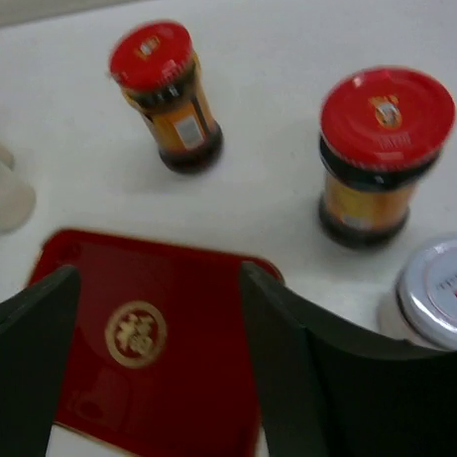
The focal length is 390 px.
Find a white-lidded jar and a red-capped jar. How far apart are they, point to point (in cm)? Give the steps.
White-lidded jar: pixel (434, 308), depth ≈ 19.7 cm
Red-capped jar: pixel (389, 115), depth ≈ 20.7 cm
Difference across the image ≈ 10.3 cm
Depth difference = 20.7 − 19.7 = 1.0 cm
Straight-line distance = √(difference across the image² + depth difference²) = √(10.3² + 1.0²) = 10.3 cm
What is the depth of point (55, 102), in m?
0.510
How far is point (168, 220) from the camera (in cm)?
37.9
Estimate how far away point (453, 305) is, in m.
0.195
